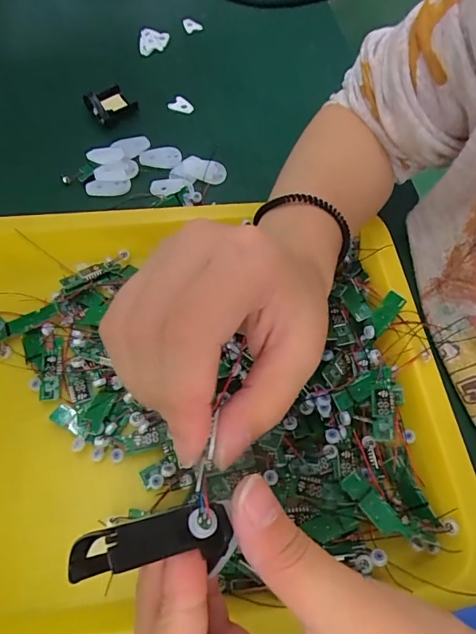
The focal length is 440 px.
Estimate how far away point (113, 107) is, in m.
0.412
